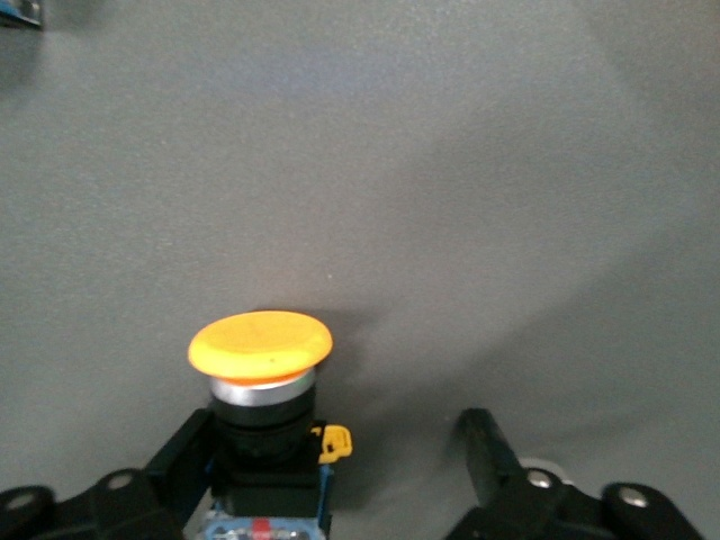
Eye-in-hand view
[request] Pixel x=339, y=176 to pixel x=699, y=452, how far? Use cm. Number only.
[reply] 16
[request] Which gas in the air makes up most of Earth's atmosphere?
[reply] Nitrogen
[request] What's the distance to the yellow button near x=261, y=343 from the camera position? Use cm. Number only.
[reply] 12
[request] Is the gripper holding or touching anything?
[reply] The gripper is open and not grasping anything, though its left finger is right by the yellow-capped switch and may be touching it.
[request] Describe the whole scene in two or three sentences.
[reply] A push button switch with a round yellow cap, a silver ring and a black body is near the bottom of the view, against a plain grey surface. Two black gripper fingers reach in from the bottom, with the left one right by the switch and the right one apart from it. A small part of another object shows in the top left corner.
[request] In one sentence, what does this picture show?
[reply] It shows a yellow-capped push button switch on a grey surface, with the open black fingers of a gripper around it.
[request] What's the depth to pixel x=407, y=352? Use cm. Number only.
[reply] 14
